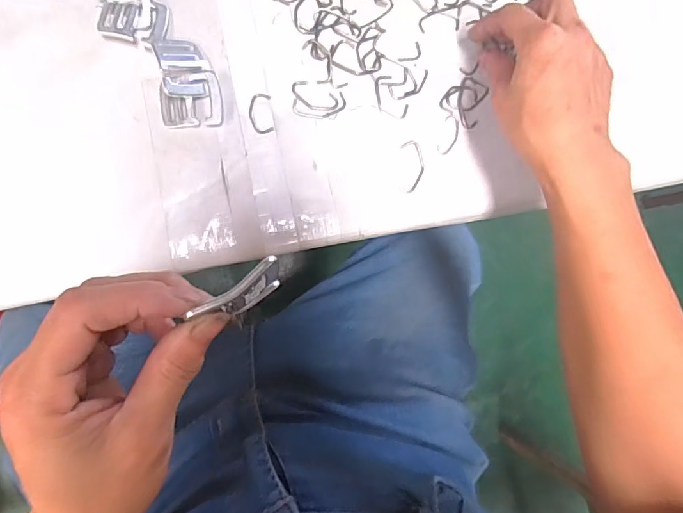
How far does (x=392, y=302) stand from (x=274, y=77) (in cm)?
26.4

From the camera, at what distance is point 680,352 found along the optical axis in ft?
0.857

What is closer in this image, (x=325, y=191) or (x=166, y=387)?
(x=166, y=387)

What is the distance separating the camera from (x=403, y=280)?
51.6 cm

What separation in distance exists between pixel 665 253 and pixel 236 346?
1.431m

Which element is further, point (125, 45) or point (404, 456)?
point (404, 456)

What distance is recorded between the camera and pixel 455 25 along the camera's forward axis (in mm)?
362

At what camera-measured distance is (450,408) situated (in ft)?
1.381

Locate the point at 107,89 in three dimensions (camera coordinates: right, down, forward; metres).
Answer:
(-0.169, -0.120, 0.317)

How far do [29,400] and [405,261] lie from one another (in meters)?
0.431

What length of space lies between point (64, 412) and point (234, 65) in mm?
262

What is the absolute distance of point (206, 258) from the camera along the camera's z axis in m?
0.320

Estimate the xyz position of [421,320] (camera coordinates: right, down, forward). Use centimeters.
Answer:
(8.0, 6.5, 47.6)

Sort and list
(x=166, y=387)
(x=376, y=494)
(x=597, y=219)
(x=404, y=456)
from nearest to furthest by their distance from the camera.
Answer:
(x=166, y=387) → (x=597, y=219) → (x=376, y=494) → (x=404, y=456)

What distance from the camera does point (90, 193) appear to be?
1.029 ft

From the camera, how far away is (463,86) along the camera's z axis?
0.362 m

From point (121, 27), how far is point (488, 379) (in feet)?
3.752

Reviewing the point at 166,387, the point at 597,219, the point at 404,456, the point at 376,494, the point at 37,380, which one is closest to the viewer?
the point at 37,380

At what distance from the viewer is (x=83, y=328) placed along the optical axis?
0.150 metres

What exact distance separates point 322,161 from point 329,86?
0.057 meters

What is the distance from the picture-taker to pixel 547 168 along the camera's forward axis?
0.282 meters

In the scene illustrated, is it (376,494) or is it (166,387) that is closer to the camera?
(166,387)

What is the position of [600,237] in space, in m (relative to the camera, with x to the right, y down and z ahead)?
(0.146, -0.011, 0.270)
